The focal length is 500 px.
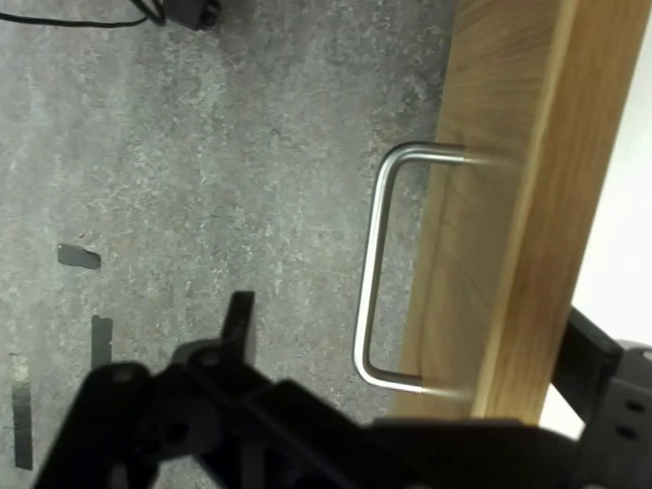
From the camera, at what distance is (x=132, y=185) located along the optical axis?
0.97 metres

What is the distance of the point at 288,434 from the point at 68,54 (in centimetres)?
102.8

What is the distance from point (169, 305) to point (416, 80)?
660mm

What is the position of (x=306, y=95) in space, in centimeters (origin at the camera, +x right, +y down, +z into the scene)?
(-3.6, -26.8, 89.6)

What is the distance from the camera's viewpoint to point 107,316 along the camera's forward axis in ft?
3.46

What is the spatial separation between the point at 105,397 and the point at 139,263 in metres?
0.98

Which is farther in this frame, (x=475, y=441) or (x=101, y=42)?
(x=101, y=42)

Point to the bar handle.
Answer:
(374, 257)

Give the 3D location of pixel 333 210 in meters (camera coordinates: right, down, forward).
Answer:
(0.014, -0.064, 0.954)

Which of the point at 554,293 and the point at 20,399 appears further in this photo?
the point at 20,399

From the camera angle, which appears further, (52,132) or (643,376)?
(52,132)

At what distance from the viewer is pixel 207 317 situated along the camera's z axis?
1041 mm

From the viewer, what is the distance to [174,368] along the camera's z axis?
4.60 inches

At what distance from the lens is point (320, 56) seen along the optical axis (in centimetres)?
87.6

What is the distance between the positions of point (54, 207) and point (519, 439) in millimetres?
1083

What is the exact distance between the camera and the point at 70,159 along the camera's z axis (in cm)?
96.2

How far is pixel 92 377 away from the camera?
105 mm

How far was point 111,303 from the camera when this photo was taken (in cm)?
104.5
